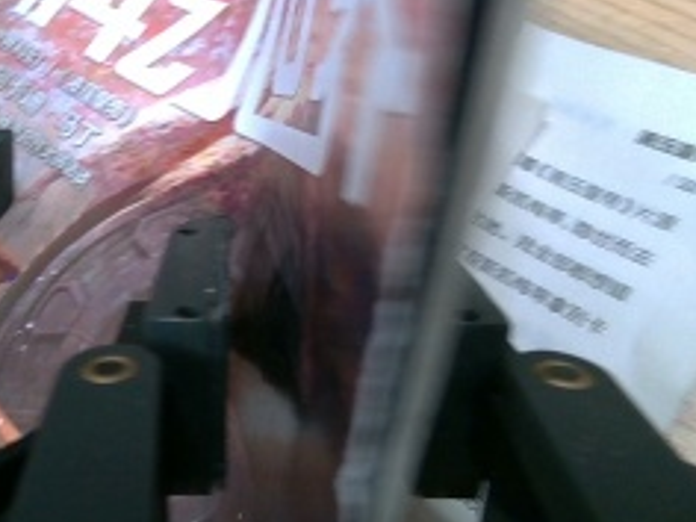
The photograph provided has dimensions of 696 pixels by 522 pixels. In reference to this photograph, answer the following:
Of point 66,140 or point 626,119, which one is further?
point 66,140

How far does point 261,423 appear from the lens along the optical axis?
9.4cm

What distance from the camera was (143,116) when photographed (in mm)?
151

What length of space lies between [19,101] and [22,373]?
0.239 feet

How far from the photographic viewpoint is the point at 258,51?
0.484ft

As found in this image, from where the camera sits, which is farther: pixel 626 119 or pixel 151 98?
pixel 151 98

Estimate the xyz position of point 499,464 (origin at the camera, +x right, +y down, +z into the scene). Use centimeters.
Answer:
(1.6, 2.2, 7.3)

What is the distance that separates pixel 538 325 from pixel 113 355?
7.9cm

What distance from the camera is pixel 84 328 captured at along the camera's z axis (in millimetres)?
137

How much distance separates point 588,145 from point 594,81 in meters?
0.014

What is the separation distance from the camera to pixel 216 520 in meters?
0.099

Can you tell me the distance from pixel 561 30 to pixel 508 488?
0.102 m

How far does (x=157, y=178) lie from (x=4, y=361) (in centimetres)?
5.6

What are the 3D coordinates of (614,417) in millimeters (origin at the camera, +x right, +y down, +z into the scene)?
(26, 15, 68)

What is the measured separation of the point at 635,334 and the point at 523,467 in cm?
6.1

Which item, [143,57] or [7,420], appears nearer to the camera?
[7,420]

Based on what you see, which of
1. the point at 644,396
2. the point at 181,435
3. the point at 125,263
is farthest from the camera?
the point at 125,263

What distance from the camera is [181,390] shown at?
0.073 meters

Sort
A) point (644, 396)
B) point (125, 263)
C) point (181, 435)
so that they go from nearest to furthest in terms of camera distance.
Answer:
1. point (181, 435)
2. point (644, 396)
3. point (125, 263)

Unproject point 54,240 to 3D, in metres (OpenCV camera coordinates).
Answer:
(-0.070, -0.005, 0.144)

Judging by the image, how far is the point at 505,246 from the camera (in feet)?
0.416

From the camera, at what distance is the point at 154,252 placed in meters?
0.140

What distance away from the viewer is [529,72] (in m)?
0.138
